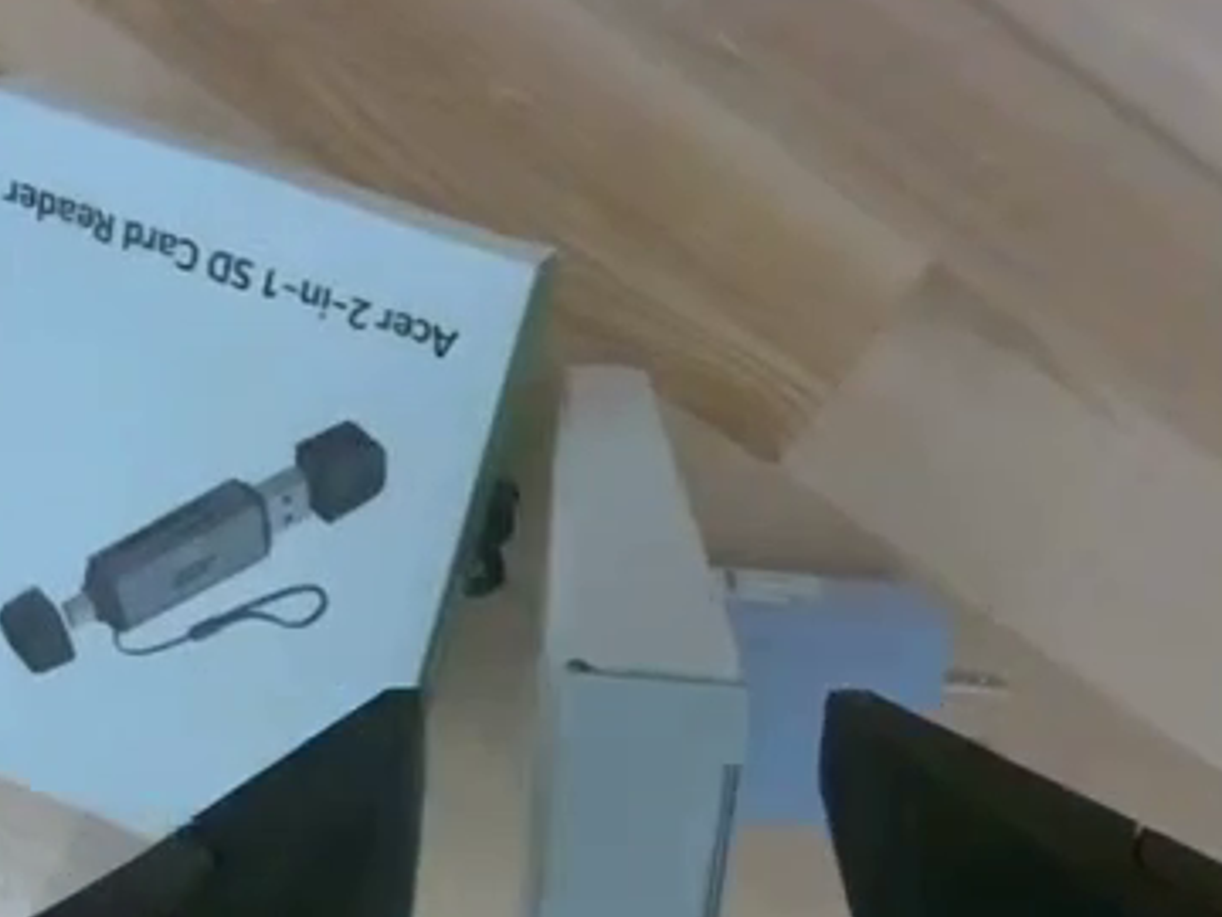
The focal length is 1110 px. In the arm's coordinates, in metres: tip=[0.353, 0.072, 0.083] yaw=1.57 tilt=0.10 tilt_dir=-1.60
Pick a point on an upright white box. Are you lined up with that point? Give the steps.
Upright white box: at (619, 769)
Where the gripper would land: (626, 728)
Gap right in the image ≈ -0.001 m
Gap up in the image ≈ 0.008 m (as if seen from straight overhead; perspective puts the point's pixel below the landing spot)
Image right, in the arm's axes = (cos(yaw), sin(yaw)) = (cos(1.57), sin(1.57)) = (0.001, 1.000)
Image up, in the arm's axes = (-sin(yaw), cos(yaw)) = (-1.000, 0.001)
Move = gap right × image right + gap up × image up = -0.001 × (0.001, 1.000) + 0.008 × (-1.000, 0.001) = (-0.008, -0.001) m
Target = tip + move = (0.353, 0.072) + (-0.008, -0.001) = (0.345, 0.071) m
Distance to move = √((-0.008)² + (-0.001)²) = 0.008 m
Lined up (within 0.02 m)? 0.008 < 0.02, so yes
